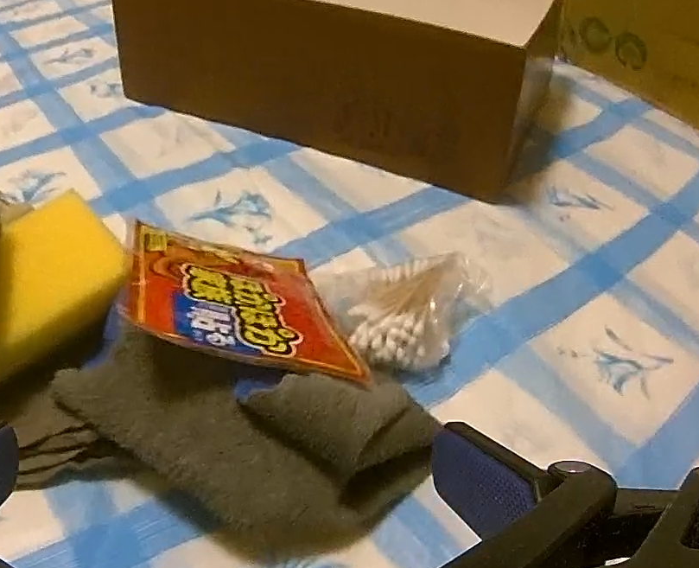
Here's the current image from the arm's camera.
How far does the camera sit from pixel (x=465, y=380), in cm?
Roughly 33.0 cm.

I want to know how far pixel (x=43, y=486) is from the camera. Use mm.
Roughly 258 mm.

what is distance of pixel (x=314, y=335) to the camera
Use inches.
Roughly 11.4 in.

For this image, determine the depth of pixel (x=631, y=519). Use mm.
Roughly 85 mm.

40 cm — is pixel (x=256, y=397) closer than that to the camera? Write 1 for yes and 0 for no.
1

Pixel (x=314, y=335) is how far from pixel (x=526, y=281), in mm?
Roughly 164 mm.

